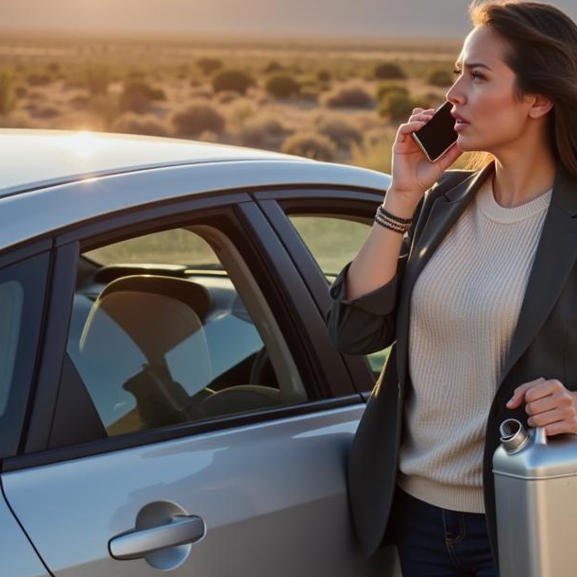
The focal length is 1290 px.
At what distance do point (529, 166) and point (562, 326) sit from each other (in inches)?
14.1

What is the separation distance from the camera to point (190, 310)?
9.48ft

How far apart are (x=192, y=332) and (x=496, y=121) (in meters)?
0.81

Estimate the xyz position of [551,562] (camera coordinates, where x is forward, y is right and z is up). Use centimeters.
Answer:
(215, 44, -46)

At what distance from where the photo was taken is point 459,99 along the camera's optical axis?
2.52 metres

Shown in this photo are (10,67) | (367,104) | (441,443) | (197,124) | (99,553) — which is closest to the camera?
(99,553)

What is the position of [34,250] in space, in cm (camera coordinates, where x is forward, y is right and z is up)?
(219, -42, 6)

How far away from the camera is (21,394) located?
6.99ft

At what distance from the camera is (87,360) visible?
97.2 inches

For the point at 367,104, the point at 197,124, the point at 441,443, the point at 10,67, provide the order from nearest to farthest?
the point at 441,443 < the point at 197,124 < the point at 367,104 < the point at 10,67

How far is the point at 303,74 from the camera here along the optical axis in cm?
6672

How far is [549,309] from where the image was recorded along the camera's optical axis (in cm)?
238

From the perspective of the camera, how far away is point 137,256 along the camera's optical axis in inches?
369

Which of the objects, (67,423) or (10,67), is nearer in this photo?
(67,423)

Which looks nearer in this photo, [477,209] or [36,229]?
[36,229]

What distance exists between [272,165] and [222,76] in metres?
46.5

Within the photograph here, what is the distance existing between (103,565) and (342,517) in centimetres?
64

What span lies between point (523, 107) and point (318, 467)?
32.1 inches

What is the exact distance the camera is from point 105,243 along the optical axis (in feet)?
7.71

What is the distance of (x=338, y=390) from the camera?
2.78 m

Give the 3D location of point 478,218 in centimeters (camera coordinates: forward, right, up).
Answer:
(261, 39, 14)

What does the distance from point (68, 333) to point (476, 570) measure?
912mm
